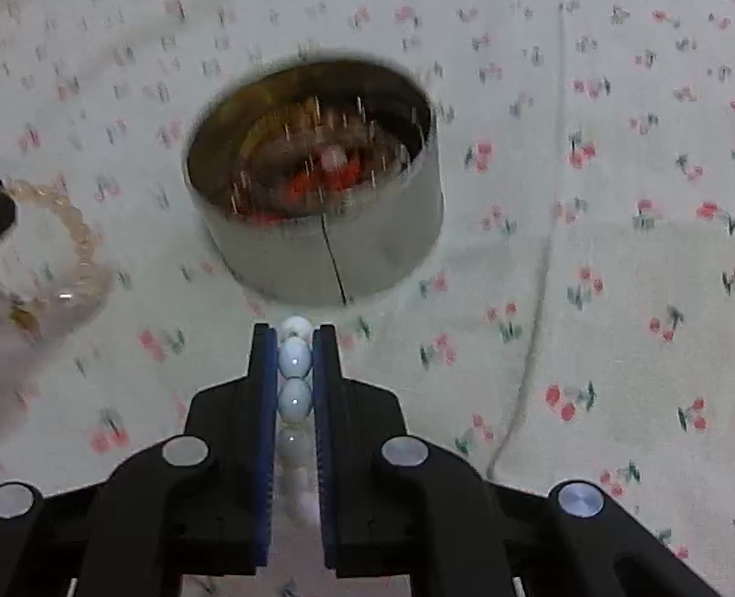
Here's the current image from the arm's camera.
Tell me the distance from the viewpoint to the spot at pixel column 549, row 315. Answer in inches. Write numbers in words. seven inches
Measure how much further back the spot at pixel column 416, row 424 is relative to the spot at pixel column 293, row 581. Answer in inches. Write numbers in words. one inch
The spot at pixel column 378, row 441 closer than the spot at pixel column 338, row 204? yes
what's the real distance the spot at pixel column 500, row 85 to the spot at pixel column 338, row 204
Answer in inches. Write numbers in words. five inches
